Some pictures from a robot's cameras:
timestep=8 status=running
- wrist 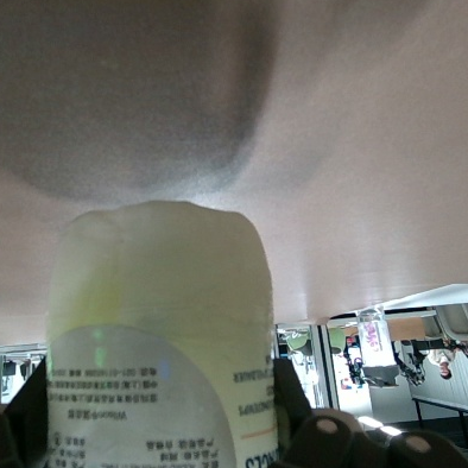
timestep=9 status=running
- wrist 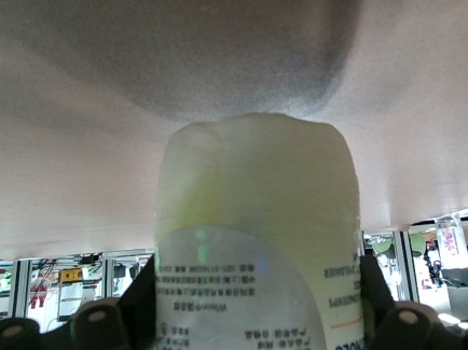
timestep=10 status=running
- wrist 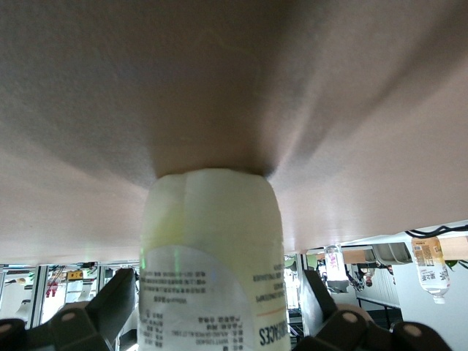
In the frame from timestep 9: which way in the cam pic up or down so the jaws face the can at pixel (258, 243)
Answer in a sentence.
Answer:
To face the can at pixel (258, 243) head-on, the arm should shift in its camera frame up.
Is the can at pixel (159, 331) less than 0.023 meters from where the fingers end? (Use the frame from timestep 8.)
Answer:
No
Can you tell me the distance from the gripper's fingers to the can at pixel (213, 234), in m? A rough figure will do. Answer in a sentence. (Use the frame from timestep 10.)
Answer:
Measured at the fingertips, my distance to the can at pixel (213, 234) is 0.07 meters.
